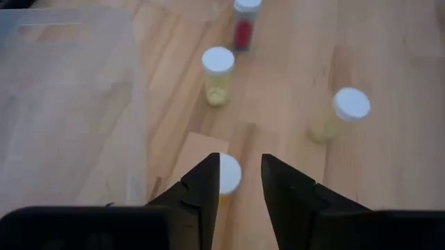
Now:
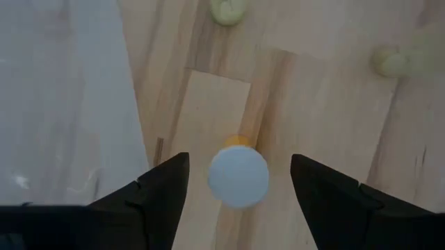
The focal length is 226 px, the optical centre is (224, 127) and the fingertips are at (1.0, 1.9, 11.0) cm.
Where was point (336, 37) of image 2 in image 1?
[284, 117]
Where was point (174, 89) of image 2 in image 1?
[176, 142]
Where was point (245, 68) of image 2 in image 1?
[226, 132]
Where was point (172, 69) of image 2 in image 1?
[176, 130]
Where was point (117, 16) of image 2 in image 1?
[145, 96]
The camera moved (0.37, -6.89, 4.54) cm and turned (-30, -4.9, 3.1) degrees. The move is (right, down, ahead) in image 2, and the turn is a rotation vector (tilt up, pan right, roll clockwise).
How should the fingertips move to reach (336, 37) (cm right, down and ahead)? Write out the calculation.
In image 1: (284, 117)
Lens distortion: small
Corrected for the turn = (284, 117) rotated by (30, 4.9, -3.1) degrees = (315, -25)
Parallax in y = -25 − 37 = -62 px
Pixels from centre = -25 − 127 = -152 px
Depth = (focal length × move down − pixels from centre × move ahead) ÷ parallax = (226 × (-6.89) − (-152) × 4.54) ÷ (-62) = (-1557.14 − (-690.08)) ÷ (-62) = -867.06 ÷ (-62) = 14.0 cm
Right of the camera ≈ 7.1 cm
Down from the camera ≈ -5.7 cm
From the fingertips = (right, down, depth) − fingertips = (7.1, -5.7, 14.0) − (1.0, 1.9, 11.0) = (6.1, -7.6, 3.0) cm
Would closing now pinch that exact spot? no
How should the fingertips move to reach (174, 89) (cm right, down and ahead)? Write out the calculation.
In image 1: (176, 142)
Lens distortion: small
Corrected for the turn = (176, 142) rotated by (30, 4.9, -3.1) degrees = (190, 19)
Parallax in y = 19 − 89 = -70 px
Pixels from centre = 19 − 127 = -108 px
Depth = (focal length × move down − pixels from centre × move ahead) ÷ parallax = (226 × (-6.89) − (-108) × 4.54) ÷ (-70) = (-1557.14 − (-490.32)) ÷ (-70) = -1066.82 ÷ (-70) = 15.2 cm
Right of the camera = (x − centre x) × depth ÷ focal length = (174 − 224) × 15.2 ÷ 226 = -3.4 cm
Down from the camera = (y − centre y) × depth ÷ focal length = (89 − 127) × 15.2 ÷ 226 = -2.6 cm
From the fingertips = (right, down, depth) − fingertips = (-3.4, -2.6, 15.2) − (1.0, 1.9, 11.0) = (-4.4, -4.5, 4.2) cm
Would closing now pinch that exact spot? no
